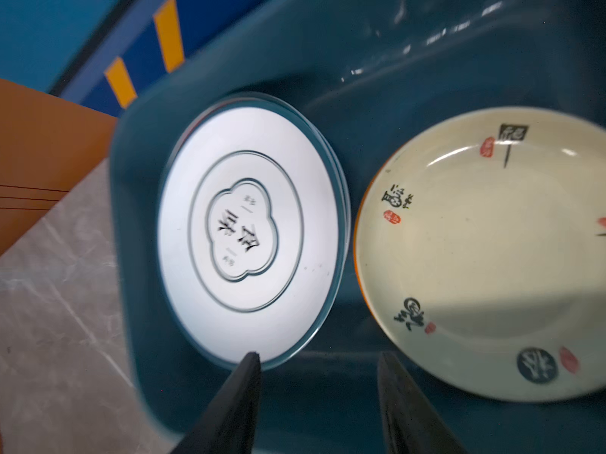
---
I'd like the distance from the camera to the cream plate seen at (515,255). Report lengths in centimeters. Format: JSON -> {"answer_cm": 14.4}
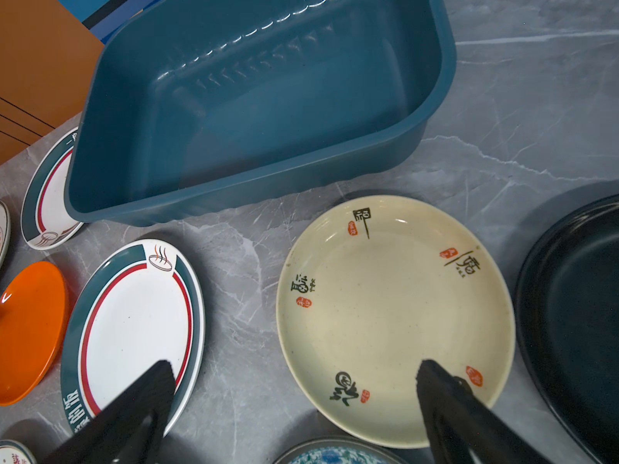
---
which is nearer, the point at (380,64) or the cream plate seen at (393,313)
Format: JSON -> {"answer": "cream plate seen at (393,313)"}
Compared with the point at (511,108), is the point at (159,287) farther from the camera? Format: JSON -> {"answer": true}
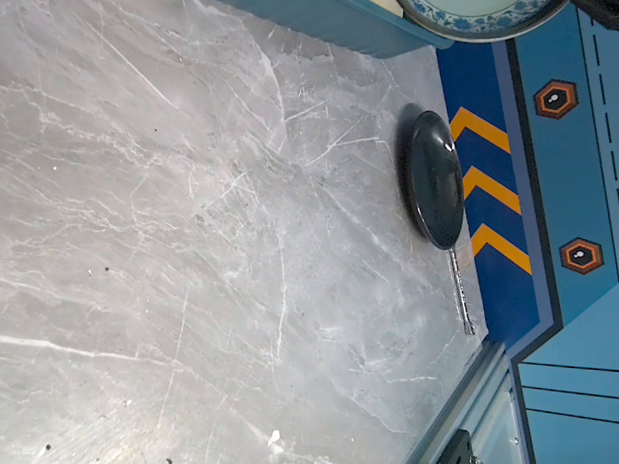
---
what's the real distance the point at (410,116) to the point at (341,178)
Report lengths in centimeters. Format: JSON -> {"answer_cm": 18.3}
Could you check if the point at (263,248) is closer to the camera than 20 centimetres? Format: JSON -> {"answer": false}
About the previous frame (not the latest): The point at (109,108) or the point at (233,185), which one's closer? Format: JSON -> {"answer": "point at (233,185)"}
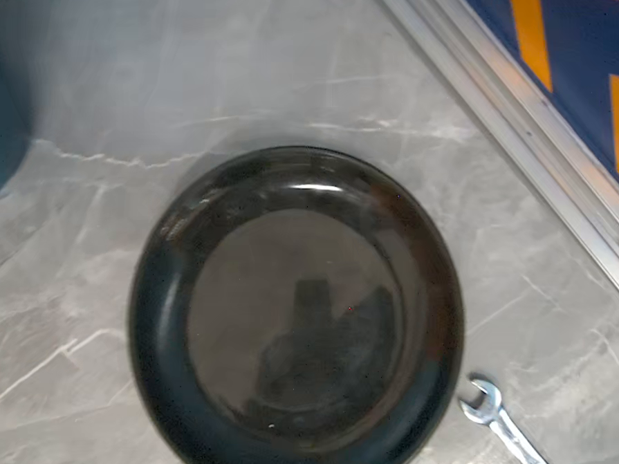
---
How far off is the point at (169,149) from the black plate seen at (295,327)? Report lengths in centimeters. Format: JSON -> {"answer_cm": 10.5}
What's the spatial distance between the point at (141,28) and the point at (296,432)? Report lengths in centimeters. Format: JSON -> {"answer_cm": 20.3}
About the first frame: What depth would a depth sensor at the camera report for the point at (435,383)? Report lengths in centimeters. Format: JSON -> {"answer_cm": 16.1}
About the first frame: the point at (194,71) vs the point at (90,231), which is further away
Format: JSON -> {"answer": "point at (90,231)"}
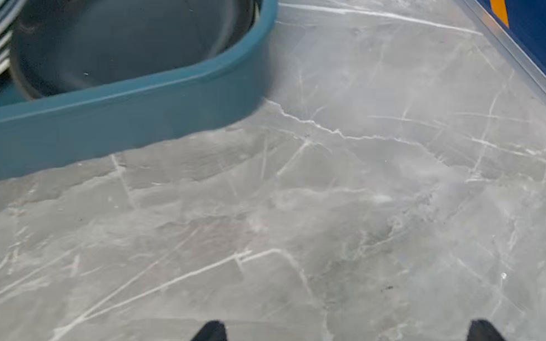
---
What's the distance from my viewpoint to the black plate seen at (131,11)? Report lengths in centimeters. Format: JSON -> {"answer_cm": 27.7}
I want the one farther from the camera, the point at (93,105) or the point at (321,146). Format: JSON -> {"answer": "point at (321,146)"}
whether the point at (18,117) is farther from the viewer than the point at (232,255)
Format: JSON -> {"answer": false}
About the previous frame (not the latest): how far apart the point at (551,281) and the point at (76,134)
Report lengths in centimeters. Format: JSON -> {"answer_cm": 24.4}
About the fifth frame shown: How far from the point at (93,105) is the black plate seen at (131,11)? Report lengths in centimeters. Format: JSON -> {"answer_cm": 12.0}
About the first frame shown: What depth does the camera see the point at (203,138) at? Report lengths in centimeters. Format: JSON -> {"answer_cm": 21.6}
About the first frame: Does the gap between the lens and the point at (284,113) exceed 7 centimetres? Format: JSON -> {"answer": true}
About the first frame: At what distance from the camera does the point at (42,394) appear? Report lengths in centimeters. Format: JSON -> {"answer_cm": 45.7}
